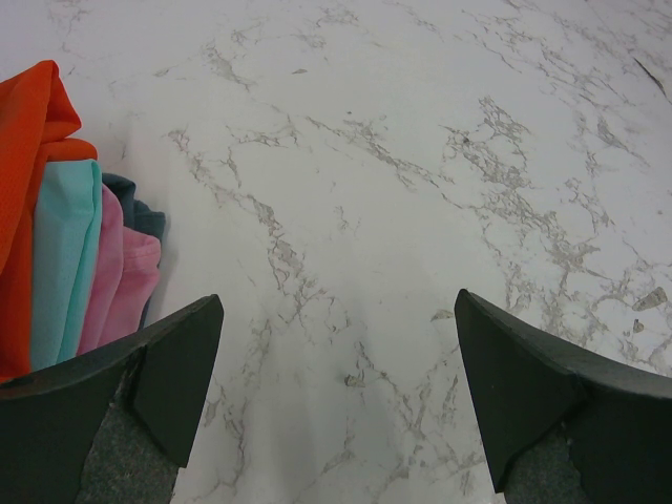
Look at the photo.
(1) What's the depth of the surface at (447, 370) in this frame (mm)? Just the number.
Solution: 216
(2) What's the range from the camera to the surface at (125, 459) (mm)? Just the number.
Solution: 83
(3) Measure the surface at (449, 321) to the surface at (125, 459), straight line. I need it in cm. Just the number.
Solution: 18.0
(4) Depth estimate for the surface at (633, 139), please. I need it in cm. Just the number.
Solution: 30.8
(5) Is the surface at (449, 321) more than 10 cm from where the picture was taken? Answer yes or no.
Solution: Yes.
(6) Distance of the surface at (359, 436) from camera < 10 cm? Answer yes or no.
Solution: No.
